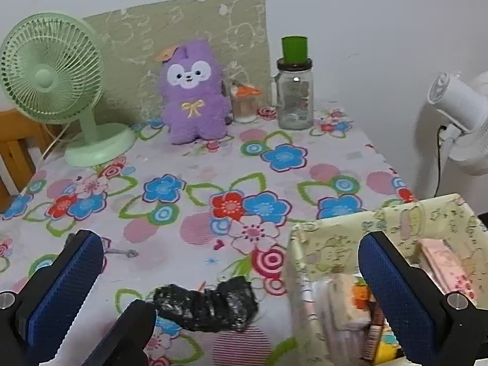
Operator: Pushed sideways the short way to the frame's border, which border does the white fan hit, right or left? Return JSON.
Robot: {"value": "right"}
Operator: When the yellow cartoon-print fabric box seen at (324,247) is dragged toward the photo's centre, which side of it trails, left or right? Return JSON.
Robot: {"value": "right"}
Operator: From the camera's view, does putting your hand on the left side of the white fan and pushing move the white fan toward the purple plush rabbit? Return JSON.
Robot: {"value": "no"}
